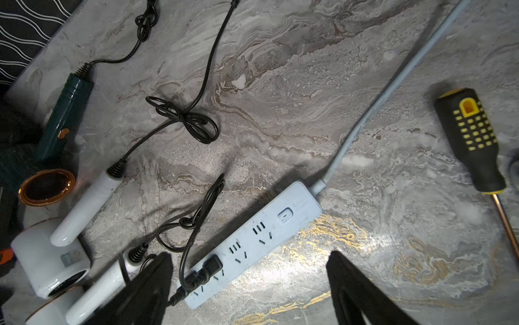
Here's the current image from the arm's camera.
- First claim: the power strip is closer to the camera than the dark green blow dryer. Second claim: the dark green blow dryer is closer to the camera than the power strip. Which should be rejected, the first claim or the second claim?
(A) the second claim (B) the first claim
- A
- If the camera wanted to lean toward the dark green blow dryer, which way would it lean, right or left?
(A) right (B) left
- B
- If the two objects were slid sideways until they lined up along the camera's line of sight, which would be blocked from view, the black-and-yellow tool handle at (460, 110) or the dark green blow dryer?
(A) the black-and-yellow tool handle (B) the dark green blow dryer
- B
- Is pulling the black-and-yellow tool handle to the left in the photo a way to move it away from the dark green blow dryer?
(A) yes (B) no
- B
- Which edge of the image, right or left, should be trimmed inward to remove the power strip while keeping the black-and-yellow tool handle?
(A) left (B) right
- A
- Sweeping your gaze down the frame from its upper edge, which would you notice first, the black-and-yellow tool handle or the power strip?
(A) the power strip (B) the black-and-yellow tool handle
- B
